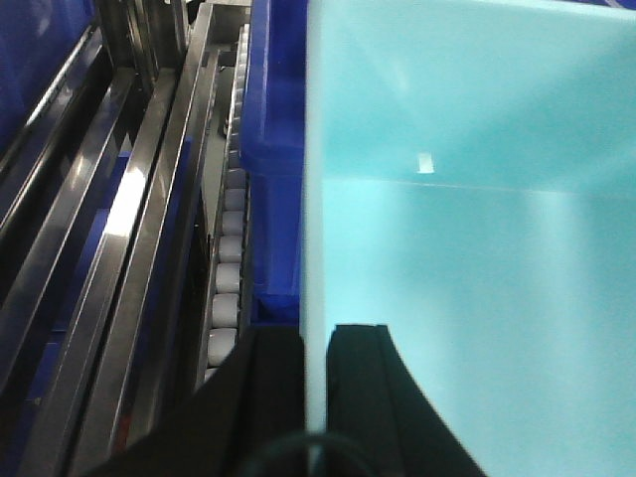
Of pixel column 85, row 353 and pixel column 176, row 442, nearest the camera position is pixel column 176, row 442.
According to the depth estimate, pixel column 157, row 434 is 7.4 centimeters from the camera.
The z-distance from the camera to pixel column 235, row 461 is 7.1 centimeters.
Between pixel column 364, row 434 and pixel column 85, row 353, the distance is 35.4 centimeters.
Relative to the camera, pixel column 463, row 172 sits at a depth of 24.4 centimeters.
